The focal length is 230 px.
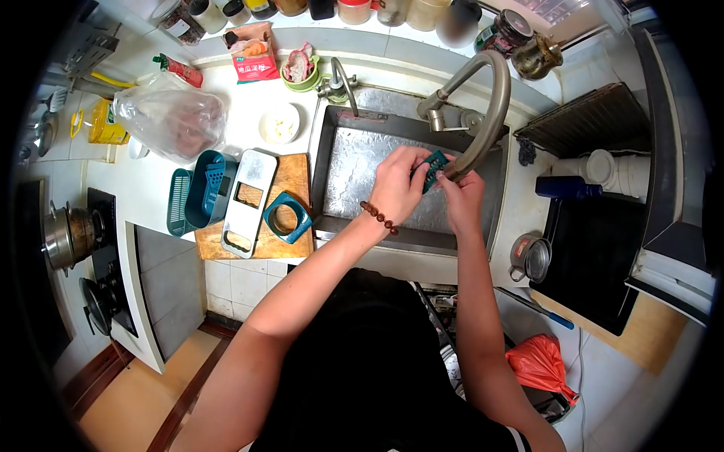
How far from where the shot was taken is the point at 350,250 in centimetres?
31.7

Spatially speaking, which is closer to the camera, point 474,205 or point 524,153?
point 474,205

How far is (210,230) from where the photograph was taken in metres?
0.57

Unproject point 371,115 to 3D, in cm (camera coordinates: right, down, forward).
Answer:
(1.0, -30.5, 62.2)

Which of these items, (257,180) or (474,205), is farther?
(257,180)

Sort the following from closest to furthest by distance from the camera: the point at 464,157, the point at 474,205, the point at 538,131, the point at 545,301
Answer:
the point at 464,157 → the point at 474,205 → the point at 538,131 → the point at 545,301

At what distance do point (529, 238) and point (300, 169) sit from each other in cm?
70.7

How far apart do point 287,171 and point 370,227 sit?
341 millimetres

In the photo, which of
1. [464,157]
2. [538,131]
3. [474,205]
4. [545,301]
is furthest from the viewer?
[545,301]

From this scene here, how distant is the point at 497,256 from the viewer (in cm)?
65.4

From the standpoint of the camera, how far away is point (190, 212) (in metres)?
0.50

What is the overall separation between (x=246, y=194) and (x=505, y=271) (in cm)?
82.9

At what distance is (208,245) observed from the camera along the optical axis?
0.58 metres

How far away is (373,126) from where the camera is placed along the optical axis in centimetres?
74.4

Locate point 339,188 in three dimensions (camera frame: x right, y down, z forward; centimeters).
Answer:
(-10.0, -11.6, 81.4)

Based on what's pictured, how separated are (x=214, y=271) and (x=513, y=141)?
1.86m

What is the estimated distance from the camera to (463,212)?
349 millimetres

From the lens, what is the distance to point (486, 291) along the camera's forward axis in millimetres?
336

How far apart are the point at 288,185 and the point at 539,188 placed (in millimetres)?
795

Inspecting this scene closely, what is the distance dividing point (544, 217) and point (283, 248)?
85.5 centimetres

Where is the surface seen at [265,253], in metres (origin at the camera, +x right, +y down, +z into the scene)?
(-0.282, 0.090, 0.592)

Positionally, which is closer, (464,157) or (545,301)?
(464,157)

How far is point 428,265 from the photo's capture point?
2.081ft
